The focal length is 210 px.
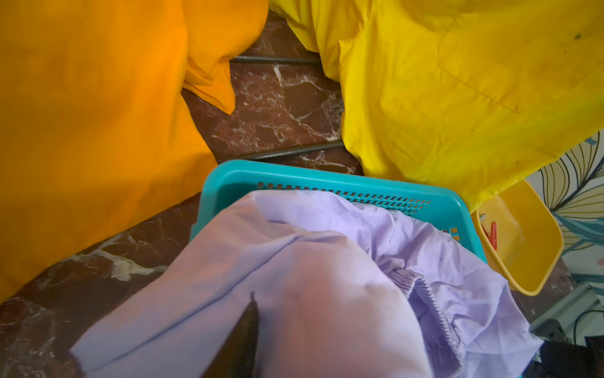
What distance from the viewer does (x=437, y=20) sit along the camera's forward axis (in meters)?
0.27

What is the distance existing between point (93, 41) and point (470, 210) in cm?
45.9

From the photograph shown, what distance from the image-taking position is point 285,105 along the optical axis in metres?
0.39

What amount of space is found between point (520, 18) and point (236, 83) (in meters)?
0.38

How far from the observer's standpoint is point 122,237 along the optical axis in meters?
0.24

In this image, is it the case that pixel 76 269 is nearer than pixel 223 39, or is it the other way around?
pixel 76 269

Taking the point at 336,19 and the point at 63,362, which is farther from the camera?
the point at 336,19

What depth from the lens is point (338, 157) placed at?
39.4cm

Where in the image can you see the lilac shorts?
[294, 278]

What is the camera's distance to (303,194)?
214 mm

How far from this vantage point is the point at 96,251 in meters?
0.23

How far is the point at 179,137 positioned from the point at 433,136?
330mm

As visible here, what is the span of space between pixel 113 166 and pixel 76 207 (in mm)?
50

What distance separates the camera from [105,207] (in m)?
0.23

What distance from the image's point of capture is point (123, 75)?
0.20 m

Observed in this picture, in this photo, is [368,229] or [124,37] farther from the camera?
[368,229]

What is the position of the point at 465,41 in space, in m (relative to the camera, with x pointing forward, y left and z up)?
(0.262, -0.203, 0.170)

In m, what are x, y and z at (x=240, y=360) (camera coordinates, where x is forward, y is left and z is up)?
(0.063, 0.018, -0.049)
